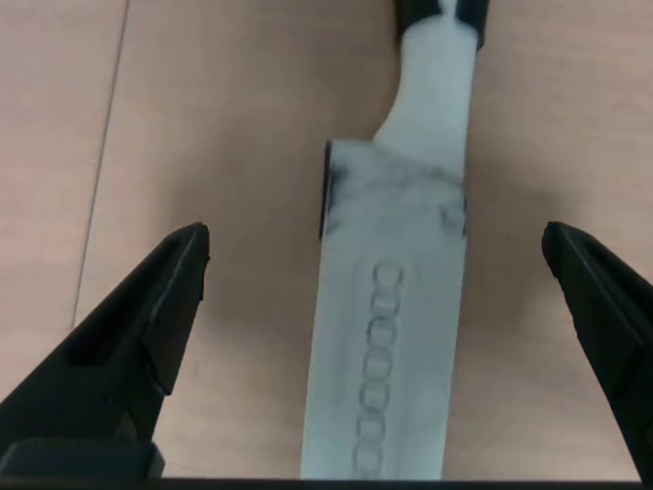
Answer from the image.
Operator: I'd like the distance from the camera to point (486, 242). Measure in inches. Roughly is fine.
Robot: It's roughly 6 inches from the lens.
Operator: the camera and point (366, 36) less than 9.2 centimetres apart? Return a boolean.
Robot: False
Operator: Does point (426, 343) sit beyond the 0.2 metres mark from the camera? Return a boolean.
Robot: False
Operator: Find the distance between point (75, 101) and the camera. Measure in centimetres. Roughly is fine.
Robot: Roughly 16 centimetres.
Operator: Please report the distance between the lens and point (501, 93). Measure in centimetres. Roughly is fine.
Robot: About 15 centimetres.
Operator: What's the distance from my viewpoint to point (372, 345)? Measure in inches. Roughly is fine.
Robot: About 5 inches.
